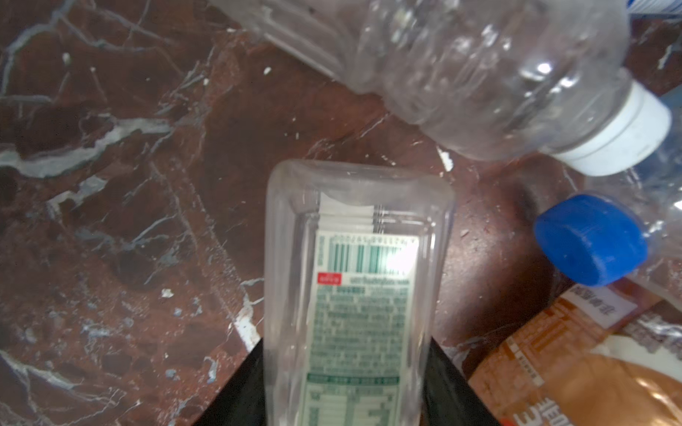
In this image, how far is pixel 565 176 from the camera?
0.125m

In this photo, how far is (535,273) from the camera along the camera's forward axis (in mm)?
134

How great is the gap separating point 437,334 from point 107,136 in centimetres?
20.1

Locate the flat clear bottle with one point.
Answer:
(357, 257)

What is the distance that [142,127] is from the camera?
12.7cm

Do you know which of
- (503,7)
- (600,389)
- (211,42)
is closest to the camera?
(503,7)

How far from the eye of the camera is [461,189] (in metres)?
0.127

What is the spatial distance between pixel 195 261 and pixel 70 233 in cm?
6.9

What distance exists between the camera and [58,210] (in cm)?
13.6

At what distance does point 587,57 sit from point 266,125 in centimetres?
11.9

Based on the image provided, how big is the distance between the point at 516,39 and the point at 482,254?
100 millimetres

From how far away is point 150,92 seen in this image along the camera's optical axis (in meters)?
0.124

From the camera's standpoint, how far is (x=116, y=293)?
14.3cm

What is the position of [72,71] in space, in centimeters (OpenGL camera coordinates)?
(-13.2, 6.5, -12.4)

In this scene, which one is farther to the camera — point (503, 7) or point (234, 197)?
point (234, 197)

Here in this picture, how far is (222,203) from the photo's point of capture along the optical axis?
13.3 cm

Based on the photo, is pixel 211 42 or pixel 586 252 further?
pixel 211 42

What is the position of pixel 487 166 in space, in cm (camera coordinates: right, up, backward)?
(7.4, 2.2, -12.5)
